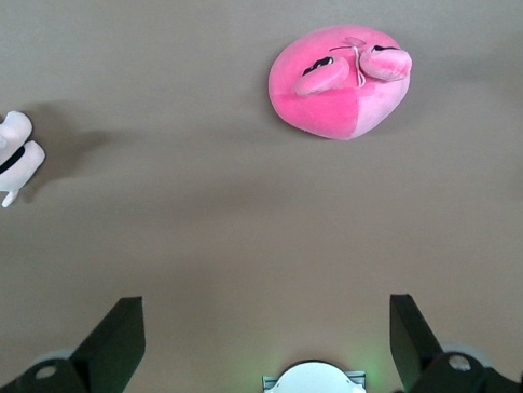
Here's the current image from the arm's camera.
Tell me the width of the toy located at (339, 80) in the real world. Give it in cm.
17.4
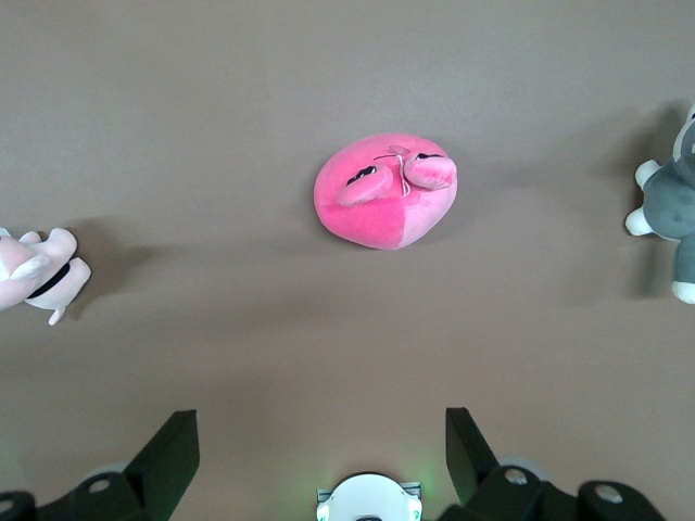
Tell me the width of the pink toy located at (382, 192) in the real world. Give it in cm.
18.1
